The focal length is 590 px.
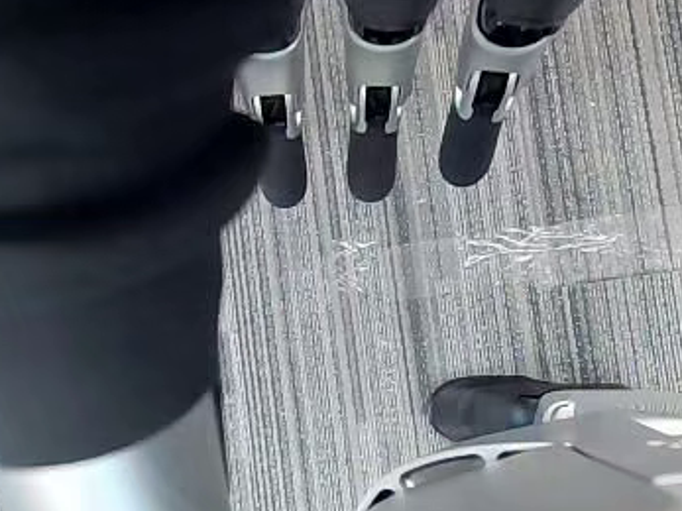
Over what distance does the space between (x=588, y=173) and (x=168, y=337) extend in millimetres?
584

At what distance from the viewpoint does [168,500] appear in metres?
0.060

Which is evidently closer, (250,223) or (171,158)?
(171,158)

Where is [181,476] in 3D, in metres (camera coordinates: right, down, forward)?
(-0.017, 0.024, 0.061)

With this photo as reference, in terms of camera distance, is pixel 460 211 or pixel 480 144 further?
pixel 460 211

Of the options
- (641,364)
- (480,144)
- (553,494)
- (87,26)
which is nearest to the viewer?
(87,26)

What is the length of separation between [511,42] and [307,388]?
50.2 centimetres

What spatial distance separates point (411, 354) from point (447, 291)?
2.78 inches

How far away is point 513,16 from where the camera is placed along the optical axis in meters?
0.132

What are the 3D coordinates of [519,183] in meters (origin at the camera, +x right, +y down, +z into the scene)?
(0.167, -0.066, 0.590)

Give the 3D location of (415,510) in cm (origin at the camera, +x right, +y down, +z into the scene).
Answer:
(1.6, 5.5, 12.6)

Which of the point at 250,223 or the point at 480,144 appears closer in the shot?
the point at 480,144

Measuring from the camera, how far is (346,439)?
1.936 feet

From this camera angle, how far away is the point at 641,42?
0.586 meters

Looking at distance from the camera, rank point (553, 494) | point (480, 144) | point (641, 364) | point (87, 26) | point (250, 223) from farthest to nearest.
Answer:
point (250, 223) > point (641, 364) > point (480, 144) > point (553, 494) > point (87, 26)

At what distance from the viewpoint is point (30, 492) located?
55 millimetres

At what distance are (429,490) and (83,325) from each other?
0.110m

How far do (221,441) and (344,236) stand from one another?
0.548 metres

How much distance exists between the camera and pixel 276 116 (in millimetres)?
162

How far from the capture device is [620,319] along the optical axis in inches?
22.02

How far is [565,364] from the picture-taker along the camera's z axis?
1.844 feet

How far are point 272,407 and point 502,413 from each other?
23.2 centimetres

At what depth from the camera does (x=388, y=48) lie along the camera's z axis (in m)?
0.158
